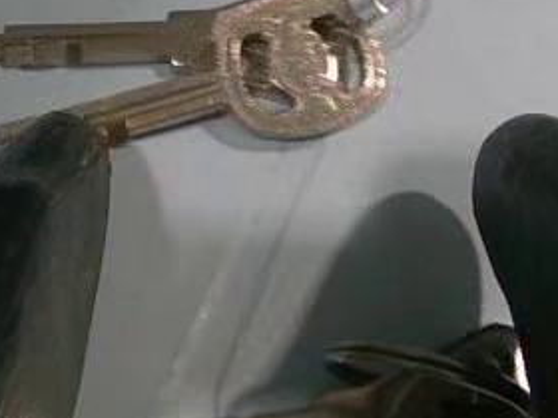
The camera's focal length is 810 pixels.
From the lens, the spot at pixel [395, 385] is about 9.5 centimetres away.
The image puts the spot at pixel [6, 134] at a depth of 10.6 centimetres.
From the lens, the spot at pixel [289, 233] is about 11.1 centimetres away.
The image puts the spot at pixel [116, 279] at a depth of 10.4 centimetres.
As the crow flies, the spot at pixel [289, 233] to the spot at pixel [377, 231] is 1.2 centimetres.
